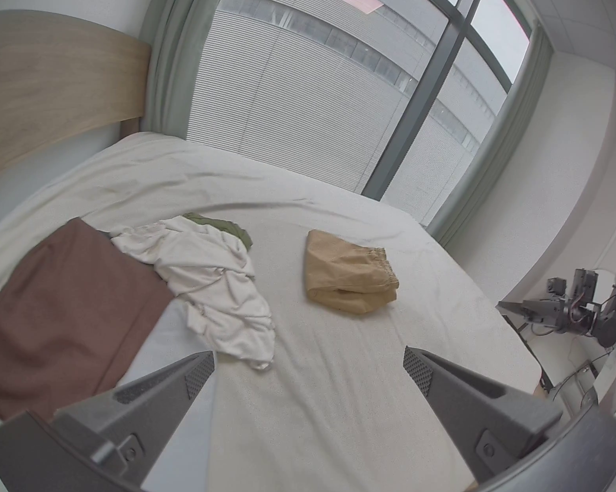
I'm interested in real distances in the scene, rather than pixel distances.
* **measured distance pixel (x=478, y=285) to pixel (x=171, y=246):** 219 cm
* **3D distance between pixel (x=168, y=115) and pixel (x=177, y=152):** 33 cm
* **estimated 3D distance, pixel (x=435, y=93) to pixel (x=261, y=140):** 122 cm
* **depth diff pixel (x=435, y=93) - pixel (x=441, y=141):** -26 cm
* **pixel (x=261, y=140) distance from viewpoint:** 115 cm
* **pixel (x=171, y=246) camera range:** 31 cm
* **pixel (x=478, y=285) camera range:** 152 cm
